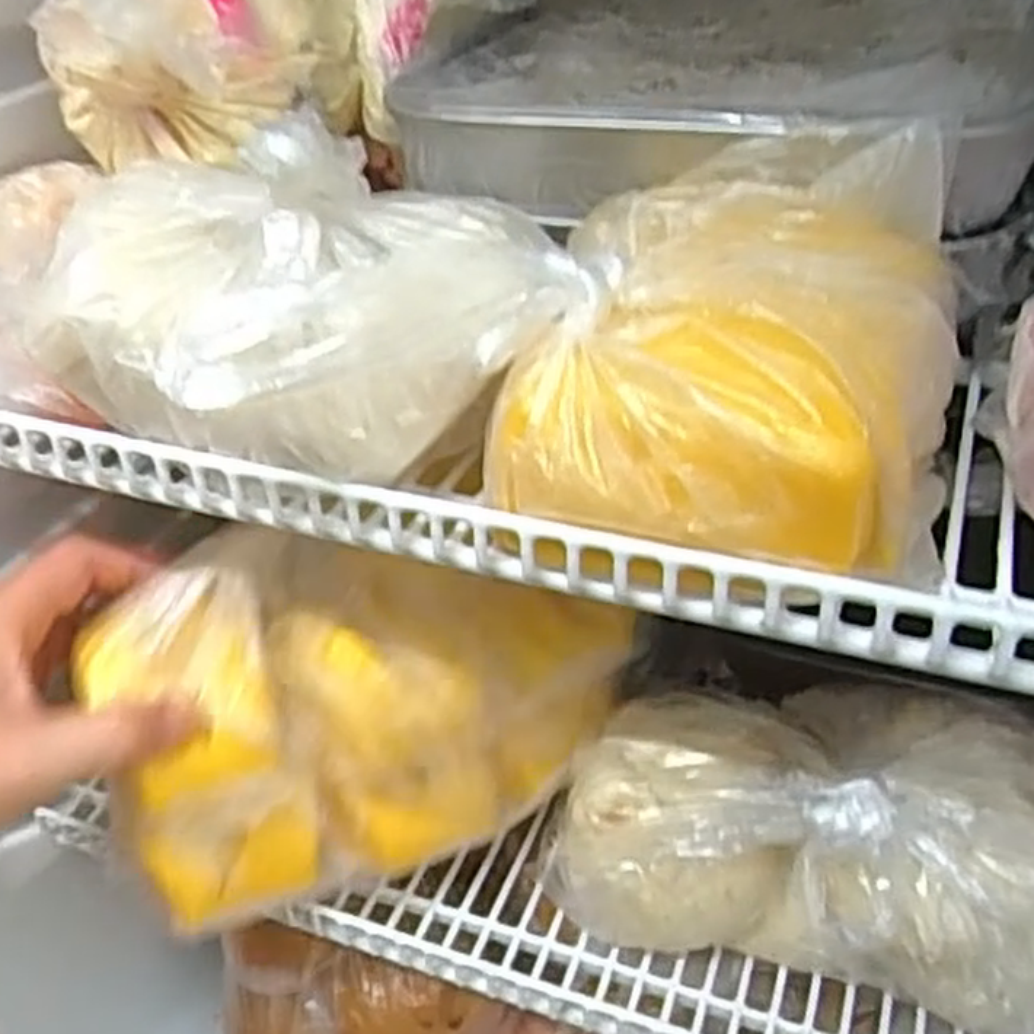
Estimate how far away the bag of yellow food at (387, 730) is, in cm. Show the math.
Edges: (73, 653), (632, 653)
Real span ≈ 20.1 cm
Span in the image = 632 − 73 = 559 px
Focal length ≈ 1080 px
Distance = focal length × real span / span in the image = 1080 × 20.1 / 559 = 38.8 cm
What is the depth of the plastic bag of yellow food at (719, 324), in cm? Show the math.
Edges: (503, 380), (955, 380)
Real span ≈ 10.7 cm
Span in the image = 955 − 503 = 452 px
Distance = focal length × real span / span in the image = 1080 × 10.7 / 452 = 25.6 cm
